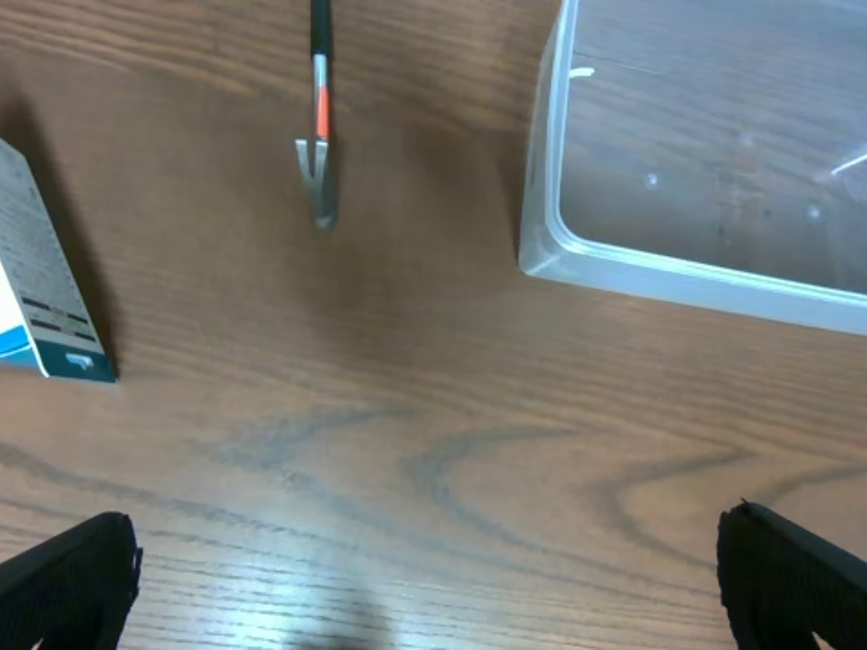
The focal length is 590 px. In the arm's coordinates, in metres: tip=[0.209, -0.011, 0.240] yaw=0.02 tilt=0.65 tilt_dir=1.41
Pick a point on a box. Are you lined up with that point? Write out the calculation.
Box: pixel (26, 313)
Going straight down, the gripper lands at: (368, 463)
Offset right in the picture ≈ -0.159 m
Offset up in the picture ≈ 0.068 m
Picture right, in the arm's axes = (cos(yaw), sin(yaw)) = (cos(0.02), sin(0.02)) = (1.000, 0.020)
Picture up, in the arm's axes = (-sin(yaw), cos(yaw)) = (-0.020, 1.000)
Move = offset right · picture right + offset up · picture up = -0.159 · (1.000, 0.020) + 0.068 · (-0.020, 1.000) = (-0.160, 0.065) m
Target = tip + move = (0.209, -0.011) + (-0.160, 0.065) = (0.049, 0.054) m
Length of the move = √((-0.160)² + 0.065²) = 0.173 m
Lined up (within 0.02 m)? 0.173 ≥ 0.02, so no
